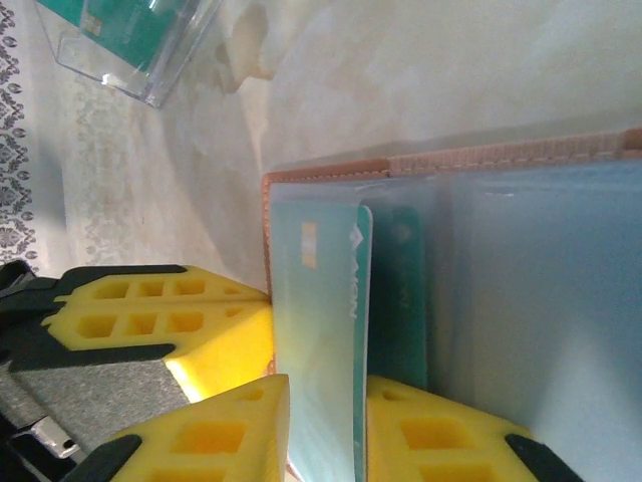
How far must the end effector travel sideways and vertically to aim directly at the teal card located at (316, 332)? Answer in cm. 0.2 to the left, 1.1 up
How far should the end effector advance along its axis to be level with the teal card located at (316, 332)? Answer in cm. 1.0
